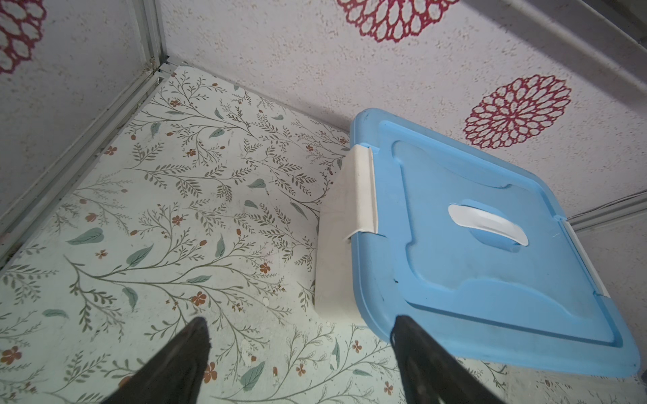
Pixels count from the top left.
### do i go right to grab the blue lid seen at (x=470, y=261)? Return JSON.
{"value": true}

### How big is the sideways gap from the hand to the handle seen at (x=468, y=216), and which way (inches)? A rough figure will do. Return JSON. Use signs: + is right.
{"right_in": 7}

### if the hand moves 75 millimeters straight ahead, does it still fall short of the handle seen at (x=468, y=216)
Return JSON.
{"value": true}

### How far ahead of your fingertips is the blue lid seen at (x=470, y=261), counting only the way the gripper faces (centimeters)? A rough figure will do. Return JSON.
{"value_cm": 11}

